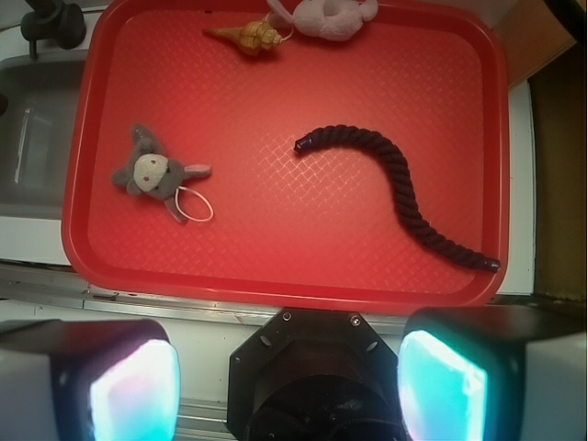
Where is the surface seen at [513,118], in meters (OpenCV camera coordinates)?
(0.231, -0.105, 0.281)

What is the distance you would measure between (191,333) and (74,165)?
0.193 meters

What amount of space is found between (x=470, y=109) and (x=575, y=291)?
189 mm

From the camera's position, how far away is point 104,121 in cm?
29.1

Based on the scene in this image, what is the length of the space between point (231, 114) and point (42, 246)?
23.3 centimetres

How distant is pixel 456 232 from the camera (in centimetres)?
27.4

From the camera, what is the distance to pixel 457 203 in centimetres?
27.6

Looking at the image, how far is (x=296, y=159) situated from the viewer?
0.282 m

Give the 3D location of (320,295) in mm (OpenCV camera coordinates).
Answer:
(36, 62, 265)

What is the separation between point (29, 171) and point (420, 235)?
397 millimetres

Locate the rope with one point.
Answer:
(400,179)

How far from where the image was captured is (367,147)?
271mm

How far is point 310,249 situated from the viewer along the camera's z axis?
27.7cm

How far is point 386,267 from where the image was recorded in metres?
0.274

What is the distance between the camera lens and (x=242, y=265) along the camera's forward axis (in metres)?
0.278
